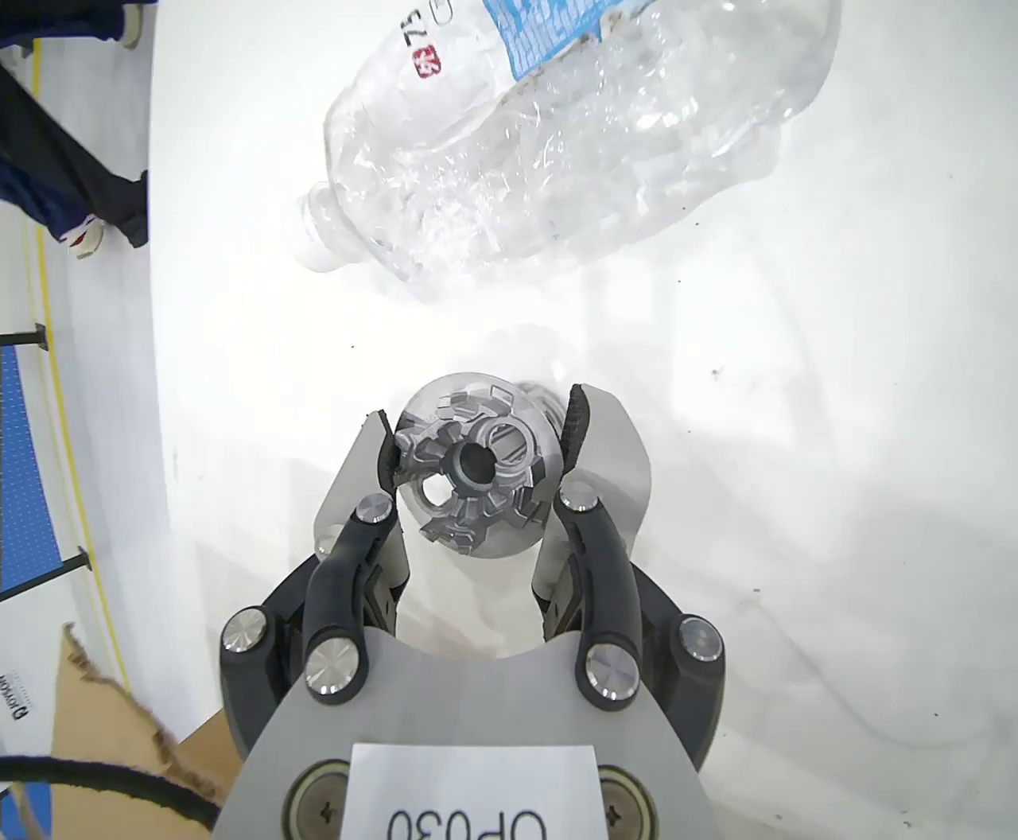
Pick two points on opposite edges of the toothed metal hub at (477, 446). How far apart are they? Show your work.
True size ≈ 5.8 cm
Edge pixels: (475, 555), (480, 374)
Apparent size = sqrt((480 - 475)^2 + (555 - 374)^2) = 181 px
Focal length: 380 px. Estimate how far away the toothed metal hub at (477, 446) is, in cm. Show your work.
Distance from the camera = focal length * true size / apparent size = 380 * 5.8 / 181 = 12.2 cm
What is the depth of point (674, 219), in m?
0.127
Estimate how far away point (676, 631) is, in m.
0.067
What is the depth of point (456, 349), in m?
0.172
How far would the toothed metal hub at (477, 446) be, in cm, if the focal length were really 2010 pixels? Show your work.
Distance from the camera = focal length * true size / apparent size = 2010 * 5.8 / 181 = 64.4 cm
